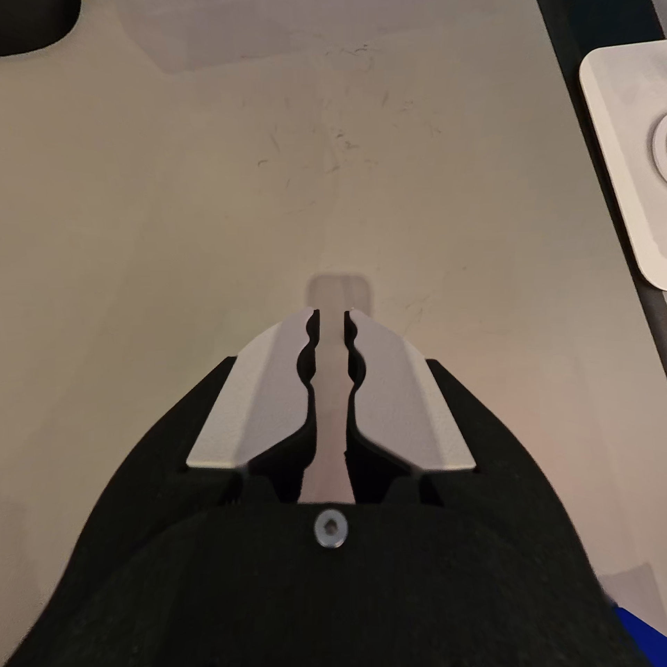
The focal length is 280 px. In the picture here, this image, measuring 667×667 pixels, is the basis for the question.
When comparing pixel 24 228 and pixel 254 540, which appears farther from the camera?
pixel 24 228

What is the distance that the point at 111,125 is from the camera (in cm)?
21.2

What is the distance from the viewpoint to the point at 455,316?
0.727 ft

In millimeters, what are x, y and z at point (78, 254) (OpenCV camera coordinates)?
(-183, -56, 201)

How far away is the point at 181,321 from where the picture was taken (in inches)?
8.00

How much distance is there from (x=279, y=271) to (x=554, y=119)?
0.276m

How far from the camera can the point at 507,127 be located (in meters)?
0.242

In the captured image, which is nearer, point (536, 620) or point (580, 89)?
point (536, 620)

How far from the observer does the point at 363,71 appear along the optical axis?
23.5 centimetres

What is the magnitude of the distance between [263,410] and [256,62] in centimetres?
28.8

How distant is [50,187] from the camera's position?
0.669ft

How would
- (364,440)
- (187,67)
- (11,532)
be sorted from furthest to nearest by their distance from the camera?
1. (187,67)
2. (11,532)
3. (364,440)

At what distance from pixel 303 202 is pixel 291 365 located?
6.78 inches

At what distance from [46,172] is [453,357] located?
333 millimetres

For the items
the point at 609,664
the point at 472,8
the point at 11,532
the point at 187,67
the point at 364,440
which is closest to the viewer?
the point at 609,664

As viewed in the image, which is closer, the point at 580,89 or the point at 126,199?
the point at 126,199

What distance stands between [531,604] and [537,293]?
0.245 meters

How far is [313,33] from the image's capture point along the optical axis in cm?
23.4

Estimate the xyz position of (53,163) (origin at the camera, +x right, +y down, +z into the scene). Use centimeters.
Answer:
(-20.5, -12.4, 20.6)

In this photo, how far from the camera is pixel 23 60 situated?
8.31 inches

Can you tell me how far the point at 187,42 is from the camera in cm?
22.4

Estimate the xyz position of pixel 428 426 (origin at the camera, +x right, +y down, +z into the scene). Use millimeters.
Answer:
(24, 24, 71)

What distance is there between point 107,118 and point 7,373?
0.198 m
